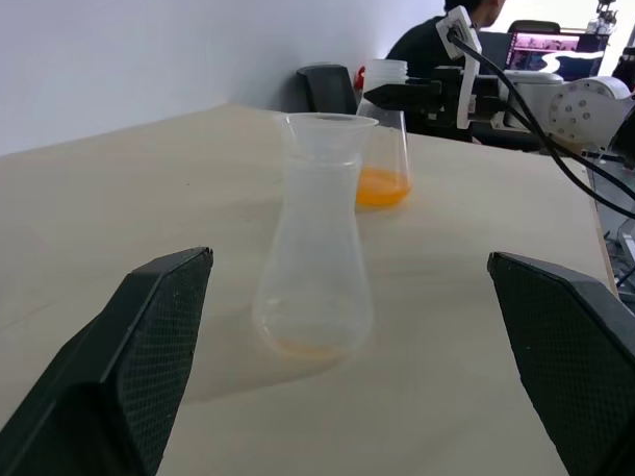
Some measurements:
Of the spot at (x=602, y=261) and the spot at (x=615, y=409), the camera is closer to the spot at (x=615, y=409).
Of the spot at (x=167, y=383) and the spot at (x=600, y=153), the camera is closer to the spot at (x=167, y=383).
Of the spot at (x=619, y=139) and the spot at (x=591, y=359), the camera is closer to the spot at (x=591, y=359).
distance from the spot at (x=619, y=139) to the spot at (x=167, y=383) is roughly 0.40 metres
